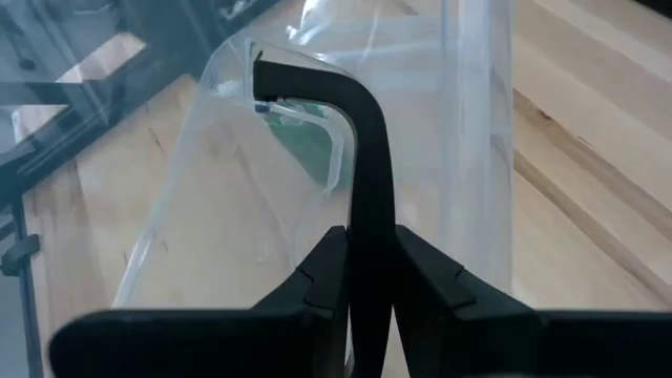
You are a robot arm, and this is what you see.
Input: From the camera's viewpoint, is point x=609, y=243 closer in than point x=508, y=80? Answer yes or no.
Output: Yes
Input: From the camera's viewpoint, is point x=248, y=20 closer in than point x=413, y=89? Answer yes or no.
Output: No
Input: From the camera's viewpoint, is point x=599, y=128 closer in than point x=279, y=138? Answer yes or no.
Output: Yes
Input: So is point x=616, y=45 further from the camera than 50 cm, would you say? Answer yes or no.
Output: No
